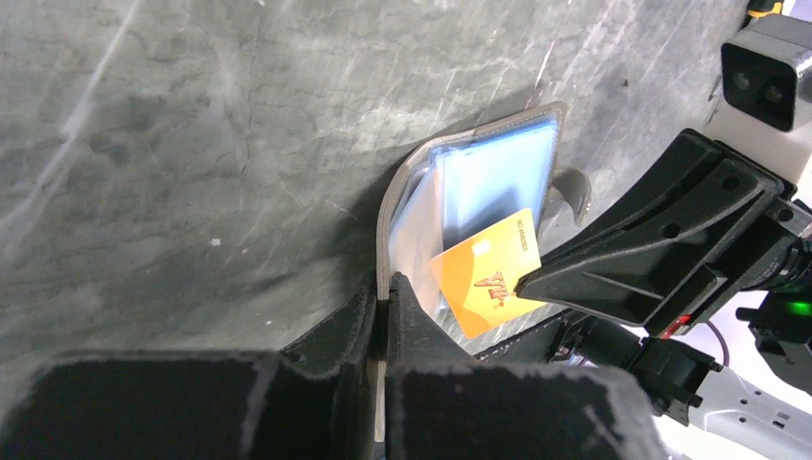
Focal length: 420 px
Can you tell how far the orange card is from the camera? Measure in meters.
Roughly 0.211m.
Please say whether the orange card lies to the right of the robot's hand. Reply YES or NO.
YES.
